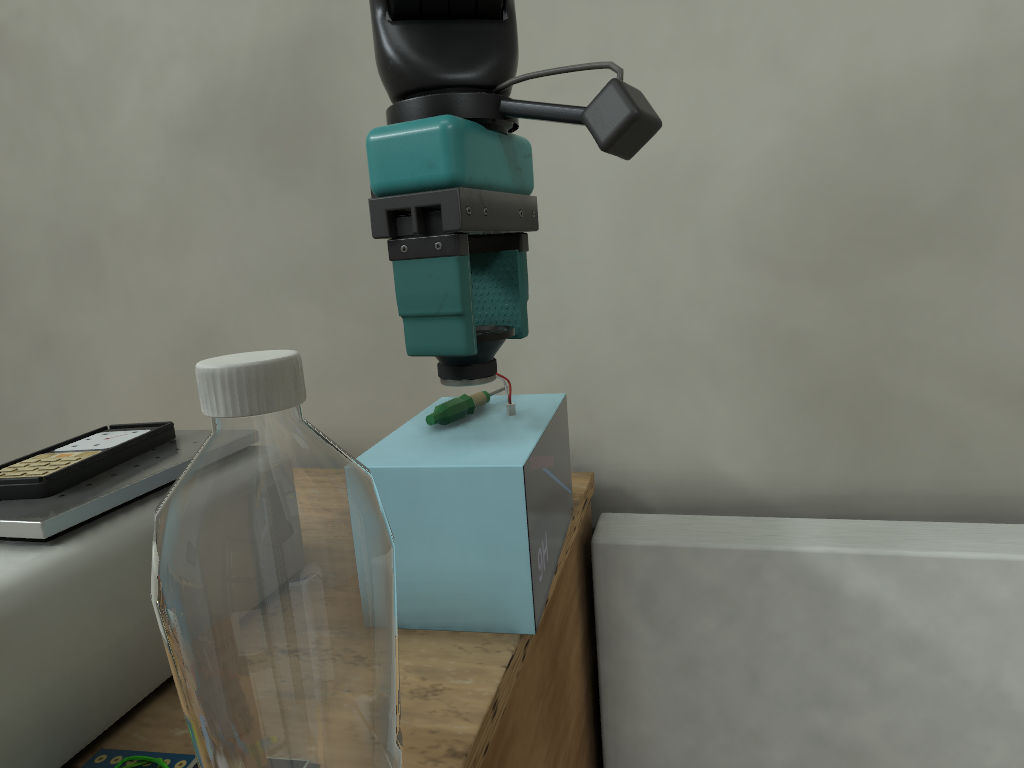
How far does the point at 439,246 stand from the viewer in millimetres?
329

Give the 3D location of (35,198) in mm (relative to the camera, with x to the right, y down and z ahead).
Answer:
(-509, -198, 720)

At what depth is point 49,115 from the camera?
69.5cm

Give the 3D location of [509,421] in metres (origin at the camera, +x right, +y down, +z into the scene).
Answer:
(-0.002, 0.023, 0.422)

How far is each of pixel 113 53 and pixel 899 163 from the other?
71.7cm

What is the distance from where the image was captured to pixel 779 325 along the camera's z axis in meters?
0.553

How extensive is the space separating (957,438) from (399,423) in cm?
48.1

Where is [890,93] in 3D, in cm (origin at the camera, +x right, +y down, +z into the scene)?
(28.1, -21.6, 50.1)

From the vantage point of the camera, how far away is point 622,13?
53.7cm

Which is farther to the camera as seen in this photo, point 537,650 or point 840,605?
point 840,605

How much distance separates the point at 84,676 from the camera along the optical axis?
28.3 centimetres

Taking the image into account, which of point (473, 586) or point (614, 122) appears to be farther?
point (473, 586)

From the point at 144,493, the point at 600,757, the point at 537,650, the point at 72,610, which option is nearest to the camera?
the point at 72,610

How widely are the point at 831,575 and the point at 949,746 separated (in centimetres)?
15.3

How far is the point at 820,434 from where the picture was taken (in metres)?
0.562

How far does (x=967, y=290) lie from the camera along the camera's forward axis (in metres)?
0.514

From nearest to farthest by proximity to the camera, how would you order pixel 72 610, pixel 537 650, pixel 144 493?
pixel 72 610
pixel 144 493
pixel 537 650

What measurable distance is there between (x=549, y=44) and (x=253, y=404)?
48.6cm

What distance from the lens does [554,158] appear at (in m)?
0.573

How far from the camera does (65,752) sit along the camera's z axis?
0.274 metres

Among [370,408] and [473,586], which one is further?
[370,408]

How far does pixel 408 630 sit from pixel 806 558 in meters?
0.299

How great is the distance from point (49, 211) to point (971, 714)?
0.952m
